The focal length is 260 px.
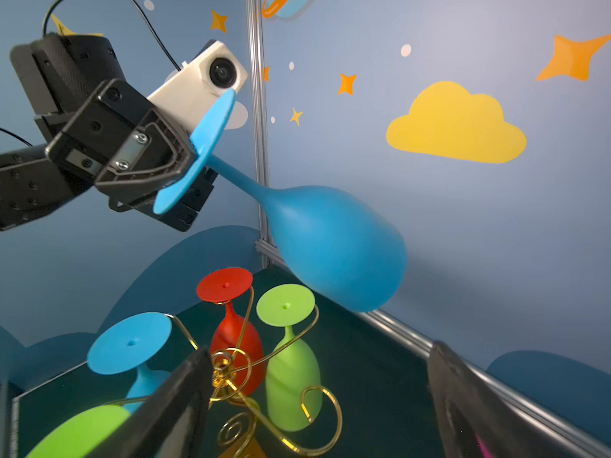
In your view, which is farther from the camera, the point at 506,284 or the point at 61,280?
the point at 61,280

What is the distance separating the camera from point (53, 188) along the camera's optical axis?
0.24m

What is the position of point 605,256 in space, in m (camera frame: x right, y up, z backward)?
(0.465, -0.040, -0.383)

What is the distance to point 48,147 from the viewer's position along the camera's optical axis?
0.17 meters

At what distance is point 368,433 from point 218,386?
15.84 inches

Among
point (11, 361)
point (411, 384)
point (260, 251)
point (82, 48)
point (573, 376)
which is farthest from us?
point (260, 251)

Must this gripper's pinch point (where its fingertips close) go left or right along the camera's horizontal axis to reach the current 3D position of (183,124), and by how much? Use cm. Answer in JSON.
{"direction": "left", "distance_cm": 10.2}

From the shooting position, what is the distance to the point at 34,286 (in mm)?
636

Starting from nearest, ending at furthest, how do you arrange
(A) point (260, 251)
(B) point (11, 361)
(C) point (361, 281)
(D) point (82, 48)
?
1. (C) point (361, 281)
2. (D) point (82, 48)
3. (B) point (11, 361)
4. (A) point (260, 251)

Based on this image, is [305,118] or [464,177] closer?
[464,177]

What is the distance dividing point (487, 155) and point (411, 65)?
8.80 inches

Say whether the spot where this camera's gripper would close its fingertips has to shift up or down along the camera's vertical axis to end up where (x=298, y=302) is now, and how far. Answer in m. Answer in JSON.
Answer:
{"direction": "down", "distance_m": 0.046}

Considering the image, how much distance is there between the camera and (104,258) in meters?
0.71

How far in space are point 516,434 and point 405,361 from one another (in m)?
0.69

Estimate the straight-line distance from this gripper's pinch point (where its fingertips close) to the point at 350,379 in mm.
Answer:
614

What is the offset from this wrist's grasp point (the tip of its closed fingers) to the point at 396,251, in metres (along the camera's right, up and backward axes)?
(0.063, 0.029, -0.087)

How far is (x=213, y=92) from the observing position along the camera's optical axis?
8.37 inches

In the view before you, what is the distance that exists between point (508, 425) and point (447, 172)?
0.53 meters

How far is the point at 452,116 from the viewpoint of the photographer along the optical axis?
1.542ft

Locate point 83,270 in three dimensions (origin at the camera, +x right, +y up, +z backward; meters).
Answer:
(-0.563, -0.095, -0.688)

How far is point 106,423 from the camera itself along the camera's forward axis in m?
0.23

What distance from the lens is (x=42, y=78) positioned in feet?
0.70

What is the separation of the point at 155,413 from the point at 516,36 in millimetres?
580

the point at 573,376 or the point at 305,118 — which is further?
the point at 305,118

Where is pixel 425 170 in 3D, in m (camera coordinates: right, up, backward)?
(0.260, 0.119, -0.538)

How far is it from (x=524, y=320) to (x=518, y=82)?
1.340 ft

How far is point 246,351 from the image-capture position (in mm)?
400
